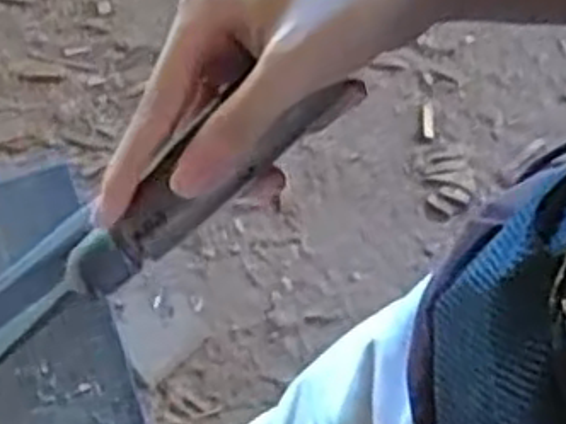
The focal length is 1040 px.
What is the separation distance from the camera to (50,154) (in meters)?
1.49

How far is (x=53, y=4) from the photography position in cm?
160.1

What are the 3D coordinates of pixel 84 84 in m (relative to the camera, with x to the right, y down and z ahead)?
(-0.291, -0.186, 1.541)

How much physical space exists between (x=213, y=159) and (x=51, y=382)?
0.714ft

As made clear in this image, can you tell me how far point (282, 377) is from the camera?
1.32 meters

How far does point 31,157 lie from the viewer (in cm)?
148.8

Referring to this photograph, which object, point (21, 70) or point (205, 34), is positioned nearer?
point (205, 34)

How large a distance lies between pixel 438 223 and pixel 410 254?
0.06 metres

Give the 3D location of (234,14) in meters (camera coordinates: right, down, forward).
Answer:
(-0.018, -0.070, 0.380)

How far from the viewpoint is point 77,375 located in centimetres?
54.0

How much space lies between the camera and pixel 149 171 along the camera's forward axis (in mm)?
391

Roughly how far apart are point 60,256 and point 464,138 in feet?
3.10

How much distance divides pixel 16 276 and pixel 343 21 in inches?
10.53

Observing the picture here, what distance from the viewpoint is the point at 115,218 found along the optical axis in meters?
0.39

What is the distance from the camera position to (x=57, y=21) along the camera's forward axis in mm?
1585

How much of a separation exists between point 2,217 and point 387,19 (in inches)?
11.59

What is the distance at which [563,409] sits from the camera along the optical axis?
0.42 meters

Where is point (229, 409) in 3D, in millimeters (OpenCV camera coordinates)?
(-68, 252, 1308)

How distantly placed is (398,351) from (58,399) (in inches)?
7.24

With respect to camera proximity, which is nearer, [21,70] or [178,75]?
[178,75]
